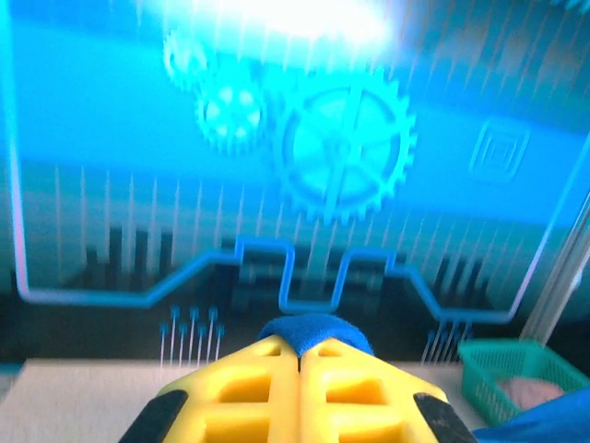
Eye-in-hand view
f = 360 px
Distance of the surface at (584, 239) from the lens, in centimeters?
80.7
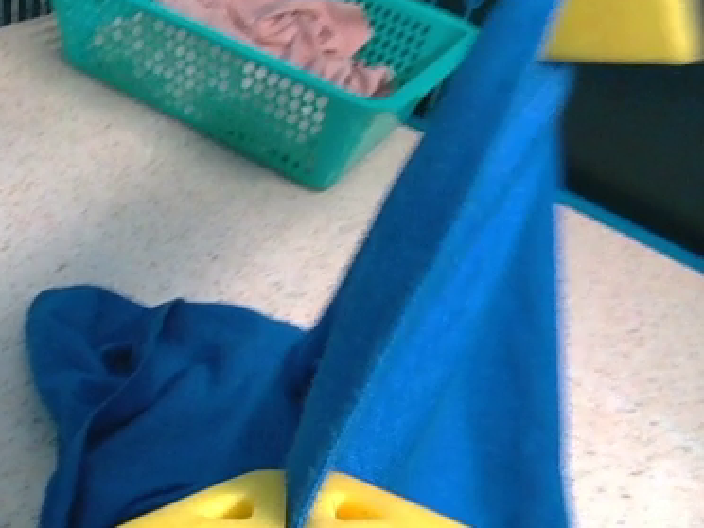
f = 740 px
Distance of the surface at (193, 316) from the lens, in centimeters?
39.8
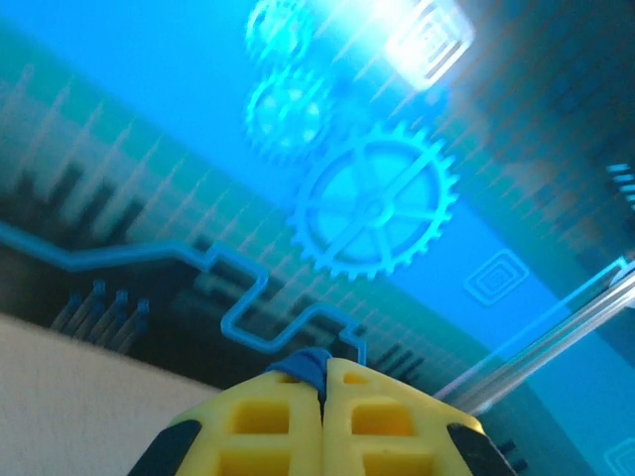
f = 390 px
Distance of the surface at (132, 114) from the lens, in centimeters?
47.5
